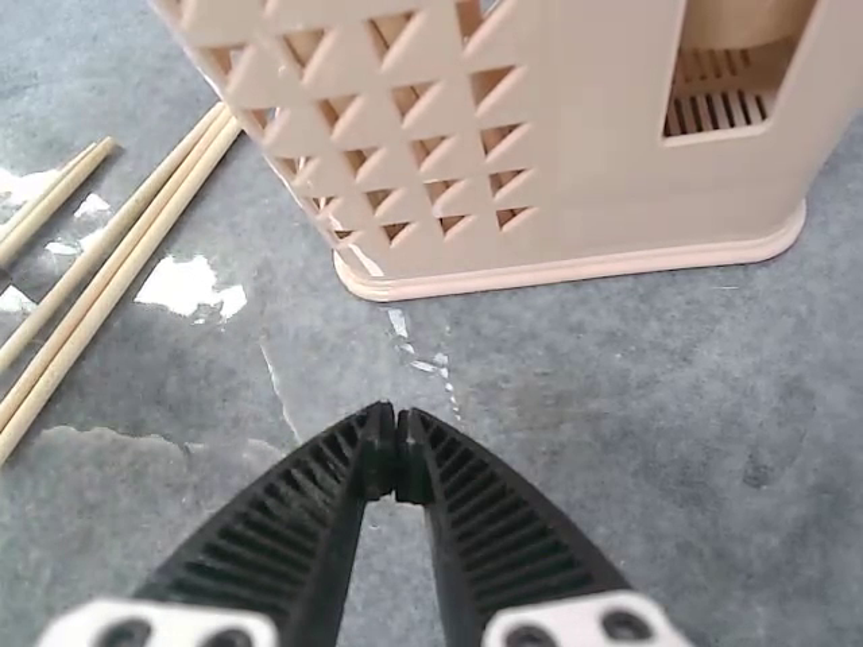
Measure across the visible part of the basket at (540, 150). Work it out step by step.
True size ≈ 13.0 cm
Edge pixels: (263, 150), (831, 150)
Size in pixels = 831 - 263 = 568 px
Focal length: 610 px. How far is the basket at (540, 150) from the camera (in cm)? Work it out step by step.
Distance from the camera = focal length * true size / size in pixels = 610 * 13.0 / 568 = 14.0 cm
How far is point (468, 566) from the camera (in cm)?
8.5
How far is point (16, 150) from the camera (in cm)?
26.8
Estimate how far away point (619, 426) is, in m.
0.168
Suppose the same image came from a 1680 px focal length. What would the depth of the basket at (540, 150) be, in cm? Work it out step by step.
Distance from the camera = focal length * true size / size in pixels = 1680 * 13.0 / 568 = 38.5 cm
